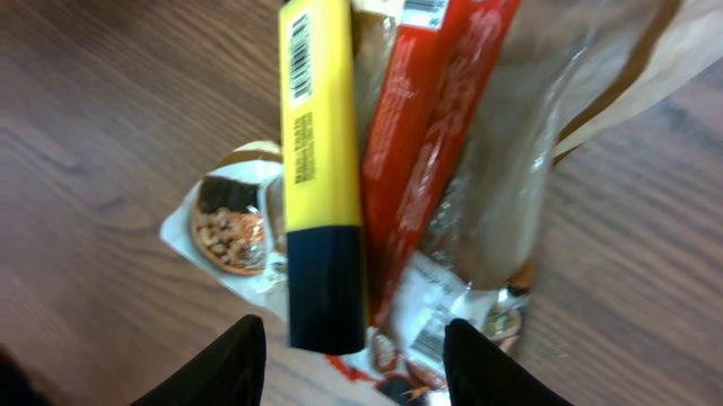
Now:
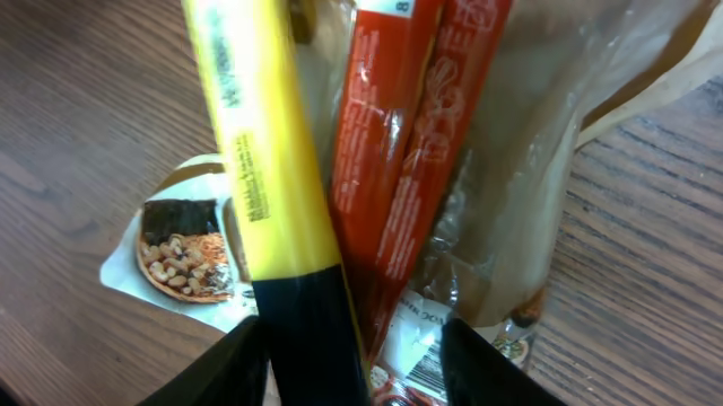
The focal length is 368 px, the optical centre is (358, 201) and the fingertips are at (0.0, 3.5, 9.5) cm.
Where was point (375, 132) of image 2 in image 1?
[405, 112]
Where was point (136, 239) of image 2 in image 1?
[193, 205]
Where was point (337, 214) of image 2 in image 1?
[364, 183]
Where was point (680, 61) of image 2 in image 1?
[637, 79]
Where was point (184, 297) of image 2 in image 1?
[222, 264]
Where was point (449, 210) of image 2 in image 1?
[455, 187]
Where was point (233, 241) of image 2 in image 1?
[272, 214]
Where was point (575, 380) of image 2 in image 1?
[551, 349]
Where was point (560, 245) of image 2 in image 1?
[545, 232]
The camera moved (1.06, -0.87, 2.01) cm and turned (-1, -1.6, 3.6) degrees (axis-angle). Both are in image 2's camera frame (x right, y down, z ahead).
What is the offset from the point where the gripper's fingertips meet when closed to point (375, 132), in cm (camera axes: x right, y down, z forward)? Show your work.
Same point in image 1: (405, 112)
Lens distortion: small
Without the rotation = (405, 112) rotated by (1, 1.6, -3.6) degrees = (410, 102)
Disparity in x = 410 - 375 = 35 px
Pixels from centre = 410 - 358 = 52 px
Depth = (focal length * move right - pixels from centre * move ahead) / disparity = (368 * 1.06 - 52 * 2.01) / 35 = (390.08 - 104.52) / 35 = 285.56 / 35 = 8.2 cm
Right of the camera = (x - centre x) * depth / focal length = (375 - 358) * 8.2 / 368 = 0.4 cm
Down from the camera = (y - centre y) * depth / focal length = (132 - 201) * 8.2 / 368 = -1.5 cm
From the fingertips = (right, down, depth) - fingertips = (0.4, -1.5, 8.2) - (0.0, 3.5, 9.5) = (0.4, -5.0, -1.3) cm
If I closed now, would that point be between the fingertips? no
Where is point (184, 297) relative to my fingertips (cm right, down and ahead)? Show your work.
Same point in image 1: (222, 264)
Lens distortion: small
Without the rotation = (222, 264) rotated by (1, 1.6, -3.6) degrees = (238, 265)
Disparity in x = 238 - 184 = 54 px
Pixels from centre = 238 - 358 = -120 px
Depth = (focal length * move right - pixels from centre * move ahead) / disparity = (368 * 1.06 - (-120) * 2.01) / 54 = (390.08 - (-241.2)) / 54 = 631.28 / 54 = 11.7 cm
Right of the camera = (x - centre x) * depth / focal length = (184 - 358) * 11.7 / 368 = -5.5 cm
Down from the camera = (y - centre y) * depth / focal length = (297 - 201) * 11.7 / 368 = 3.1 cm
From the fingertips = (right, down, depth) - fingertips = (-5.5, 3.1, 11.7) - (0.0, 3.5, 9.5) = (-5.5, -0.4, 2.2) cm
If I closed now, would that point be between the fingertips? no
